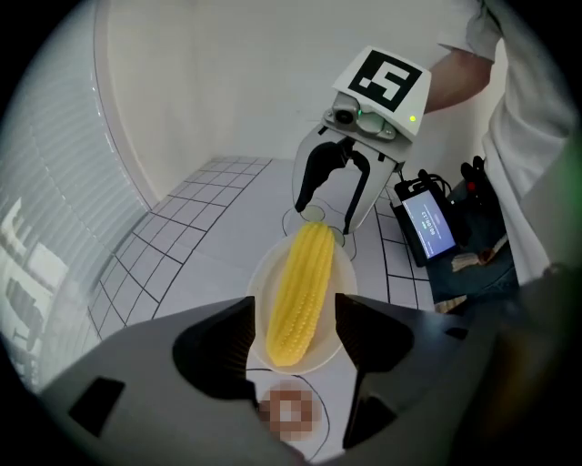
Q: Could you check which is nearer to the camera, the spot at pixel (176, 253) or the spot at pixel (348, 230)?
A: The spot at pixel (348, 230)
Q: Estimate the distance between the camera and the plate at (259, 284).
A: 0.154 m
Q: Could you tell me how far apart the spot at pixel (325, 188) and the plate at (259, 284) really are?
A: 0.246 m
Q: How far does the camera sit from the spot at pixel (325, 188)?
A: 0.301 m
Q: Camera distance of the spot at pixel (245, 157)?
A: 0.424 m
